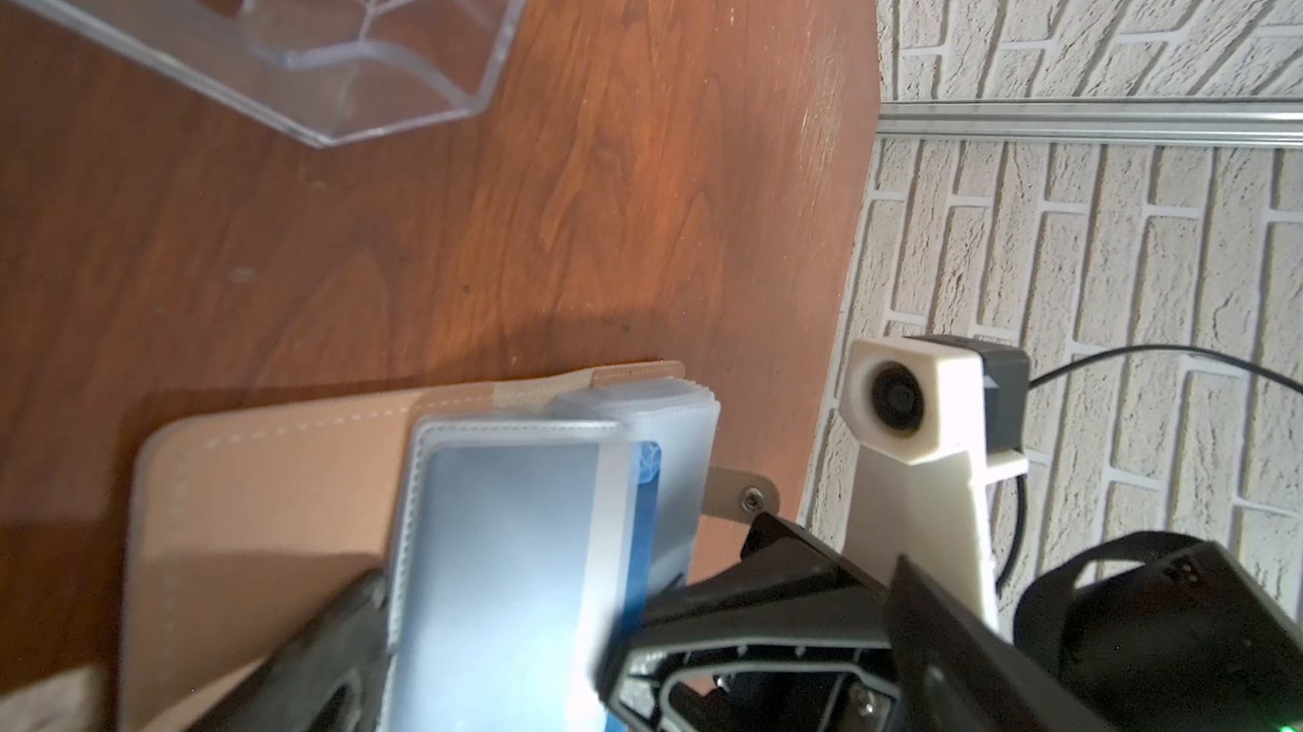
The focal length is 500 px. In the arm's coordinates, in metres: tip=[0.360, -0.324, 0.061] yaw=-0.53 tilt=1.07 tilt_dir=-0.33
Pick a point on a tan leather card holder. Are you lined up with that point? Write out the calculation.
Tan leather card holder: pixel (263, 495)
Spot straight below the gripper: (526, 527)
Error right in the picture ≈ -0.038 m
Error up in the picture ≈ 0.027 m
Picture right, in the arm's axes = (cos(yaw), sin(yaw)) = (cos(-0.53), sin(-0.53)) = (0.863, -0.506)
Picture up, in the arm's axes = (-sin(yaw), cos(yaw)) = (0.506, 0.863)
Move = error right * picture right + error up * picture up = -0.038 * (0.863, -0.506) + 0.027 * (0.506, 0.863) = (-0.019, 0.043) m
New position = tip + move = (0.360, -0.324) + (-0.019, 0.043) = (0.341, -0.281) m
Distance to move = sqrt((-0.019)^2 + 0.043^2) = 0.047 m
Lined up (within 0.02 m)? 0.047 >= 0.02, so no
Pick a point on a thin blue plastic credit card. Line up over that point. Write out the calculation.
Thin blue plastic credit card: pixel (645, 517)
Spot straight below the gripper: (526, 527)
Error right in the picture ≈ 0.032 m
Error up in the picture ≈ -0.016 m
Picture right, in the arm's axes = (cos(yaw), sin(yaw)) = (cos(-0.53), sin(-0.53)) = (0.863, -0.506)
Picture up, in the arm's axes = (-sin(yaw), cos(yaw)) = (0.506, 0.863)
Move = error right * picture right + error up * picture up = 0.032 * (0.863, -0.506) + (-0.016) * (0.506, 0.863) = (0.020, -0.030) m
New position = tip + move = (0.360, -0.324) + (0.020, -0.030) = (0.380, -0.354) m
Distance to move = sqrt(0.020^2 + (-0.030)^2) = 0.036 m
Lined up to begin with (within 0.02 m)? 0.036 >= 0.02, so no
